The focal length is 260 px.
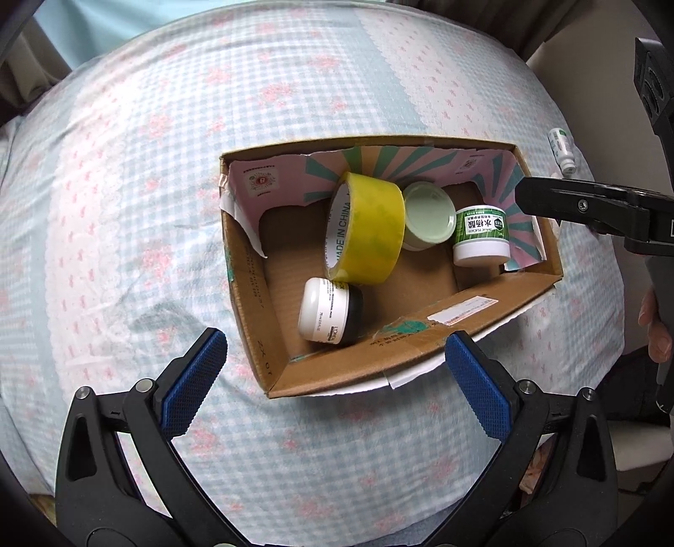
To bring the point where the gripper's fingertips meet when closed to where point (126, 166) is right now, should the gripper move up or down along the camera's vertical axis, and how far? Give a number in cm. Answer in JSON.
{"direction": "up", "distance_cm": 15.1}

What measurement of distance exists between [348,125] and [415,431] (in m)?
0.366

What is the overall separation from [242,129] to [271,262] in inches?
6.11

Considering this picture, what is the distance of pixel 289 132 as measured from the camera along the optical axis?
0.839 ft

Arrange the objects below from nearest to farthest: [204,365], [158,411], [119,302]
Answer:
1. [158,411]
2. [204,365]
3. [119,302]

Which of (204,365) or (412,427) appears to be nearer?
(204,365)

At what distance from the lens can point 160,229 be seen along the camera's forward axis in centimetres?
20.7

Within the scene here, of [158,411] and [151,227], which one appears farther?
[151,227]

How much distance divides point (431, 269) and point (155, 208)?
29.6 cm

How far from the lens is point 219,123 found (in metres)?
0.232

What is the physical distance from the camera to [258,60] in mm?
250

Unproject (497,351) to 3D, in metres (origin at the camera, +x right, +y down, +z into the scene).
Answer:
(0.202, 0.100, 0.273)

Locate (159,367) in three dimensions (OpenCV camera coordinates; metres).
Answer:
(-0.165, 0.088, 0.186)

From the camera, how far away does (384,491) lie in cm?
21.9

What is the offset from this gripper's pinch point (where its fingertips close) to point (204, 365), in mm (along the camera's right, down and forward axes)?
(-51, 1, -44)

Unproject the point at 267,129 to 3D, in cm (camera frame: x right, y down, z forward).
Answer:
(-7.8, -16.0, 24.9)

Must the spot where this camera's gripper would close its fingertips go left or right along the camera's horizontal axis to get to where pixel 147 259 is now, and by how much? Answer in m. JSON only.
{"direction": "left", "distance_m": 0.182}

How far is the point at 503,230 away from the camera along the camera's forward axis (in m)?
0.229

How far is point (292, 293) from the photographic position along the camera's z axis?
0.765 feet

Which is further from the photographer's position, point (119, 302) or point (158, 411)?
point (119, 302)

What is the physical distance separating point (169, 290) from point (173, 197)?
9.3 centimetres

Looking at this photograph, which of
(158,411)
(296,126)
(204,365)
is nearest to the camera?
(158,411)

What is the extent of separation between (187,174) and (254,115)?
101 millimetres

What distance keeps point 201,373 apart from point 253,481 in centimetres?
20.4

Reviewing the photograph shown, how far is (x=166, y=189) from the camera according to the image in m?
0.211

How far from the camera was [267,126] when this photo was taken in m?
0.249

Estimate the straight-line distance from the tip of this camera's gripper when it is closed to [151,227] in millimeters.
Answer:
212
